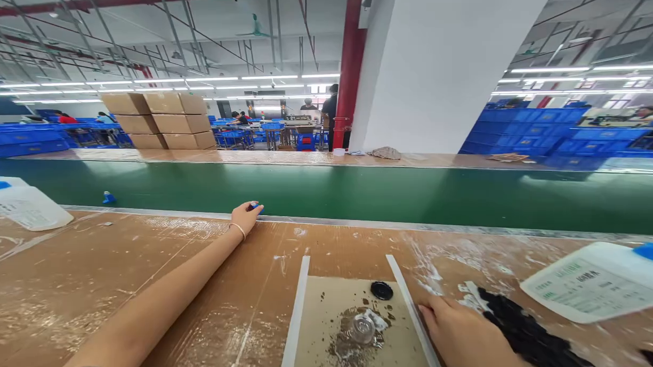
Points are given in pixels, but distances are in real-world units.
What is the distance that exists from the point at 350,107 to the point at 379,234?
1881 millimetres

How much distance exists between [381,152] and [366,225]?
0.939 m

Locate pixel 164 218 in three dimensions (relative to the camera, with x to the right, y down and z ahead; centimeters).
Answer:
(-49.7, 14.0, 45.7)

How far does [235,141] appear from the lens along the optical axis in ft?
14.105

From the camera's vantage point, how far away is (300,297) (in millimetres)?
273

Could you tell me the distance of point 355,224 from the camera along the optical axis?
19.27 inches

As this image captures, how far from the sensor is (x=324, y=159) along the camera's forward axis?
1206mm

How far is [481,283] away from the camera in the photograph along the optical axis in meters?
0.340

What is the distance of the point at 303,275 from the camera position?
1.031 ft

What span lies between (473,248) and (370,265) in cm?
25.8

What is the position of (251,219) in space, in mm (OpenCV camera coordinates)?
(-187, 118, 398)

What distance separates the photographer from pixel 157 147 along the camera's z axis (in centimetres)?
162.3

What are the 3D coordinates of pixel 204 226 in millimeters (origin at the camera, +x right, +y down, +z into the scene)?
(-345, 160, 435)

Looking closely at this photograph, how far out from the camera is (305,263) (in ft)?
1.109

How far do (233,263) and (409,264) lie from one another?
363 mm

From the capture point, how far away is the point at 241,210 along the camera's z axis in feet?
1.353
